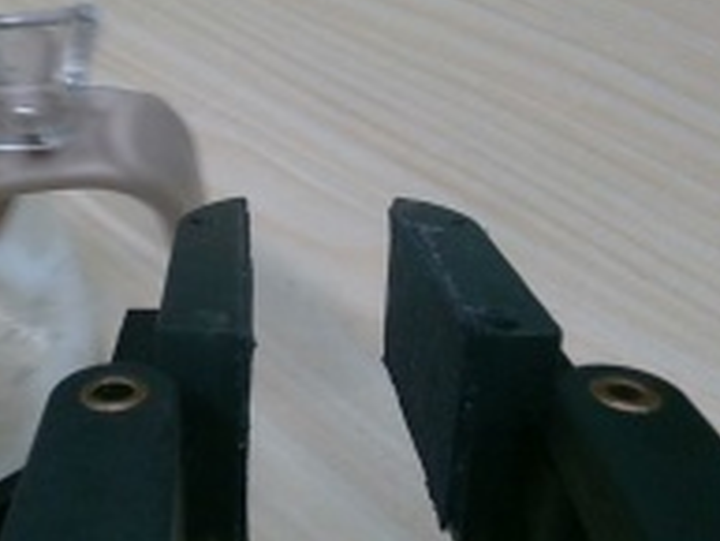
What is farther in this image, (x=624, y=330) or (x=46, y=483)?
(x=624, y=330)

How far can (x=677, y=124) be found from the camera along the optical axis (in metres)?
0.25

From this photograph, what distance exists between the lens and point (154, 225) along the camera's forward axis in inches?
8.34

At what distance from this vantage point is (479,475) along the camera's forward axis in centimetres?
8.2

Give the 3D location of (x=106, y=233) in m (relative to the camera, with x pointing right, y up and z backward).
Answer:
(-0.067, 0.010, -0.209)

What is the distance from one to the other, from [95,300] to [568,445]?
151 mm

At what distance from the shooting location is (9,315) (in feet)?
0.64

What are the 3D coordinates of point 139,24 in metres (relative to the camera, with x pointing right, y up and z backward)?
(-0.072, 0.080, -0.253)

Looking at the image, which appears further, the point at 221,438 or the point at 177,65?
the point at 177,65

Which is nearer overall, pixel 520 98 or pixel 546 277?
pixel 546 277

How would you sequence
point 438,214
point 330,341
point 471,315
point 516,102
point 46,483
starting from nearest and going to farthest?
point 46,483 < point 471,315 < point 438,214 < point 330,341 < point 516,102

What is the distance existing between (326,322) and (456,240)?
0.11m

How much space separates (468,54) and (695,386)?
117mm

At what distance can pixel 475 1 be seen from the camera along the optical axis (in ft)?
0.89

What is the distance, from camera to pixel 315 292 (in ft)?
0.67

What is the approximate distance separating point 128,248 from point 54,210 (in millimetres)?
25

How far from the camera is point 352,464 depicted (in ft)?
0.60

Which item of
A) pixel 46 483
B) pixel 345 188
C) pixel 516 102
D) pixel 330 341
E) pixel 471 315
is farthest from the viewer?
pixel 516 102

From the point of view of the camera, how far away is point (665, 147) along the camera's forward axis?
242 millimetres

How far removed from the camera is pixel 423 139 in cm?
23.6

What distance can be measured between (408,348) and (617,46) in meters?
0.20

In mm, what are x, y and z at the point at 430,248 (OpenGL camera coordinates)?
(8, 3, -93)

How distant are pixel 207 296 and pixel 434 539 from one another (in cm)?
11.4
